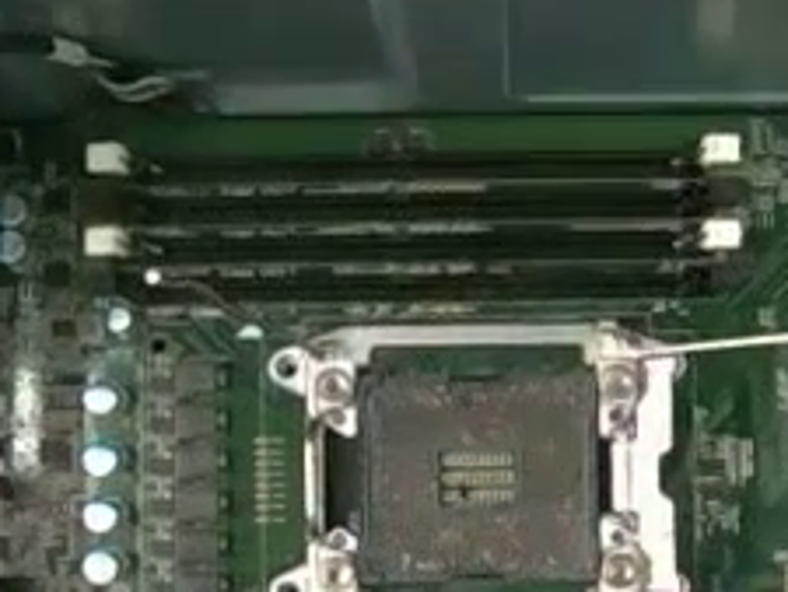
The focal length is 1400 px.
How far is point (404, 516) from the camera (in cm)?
34.3
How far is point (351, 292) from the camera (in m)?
0.346
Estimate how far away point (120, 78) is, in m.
0.321
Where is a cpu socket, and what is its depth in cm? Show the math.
Pixel: (478, 457)
Edges: (308, 481), (658, 476)
Size in the image = √((658 - 308)² + (481 - 476)²) = 350 px
Real size ≈ 8.6 cm
Distance from the camera = focal length × real size / size in the image = 1400 × 8.6 / 350 = 34.4 cm
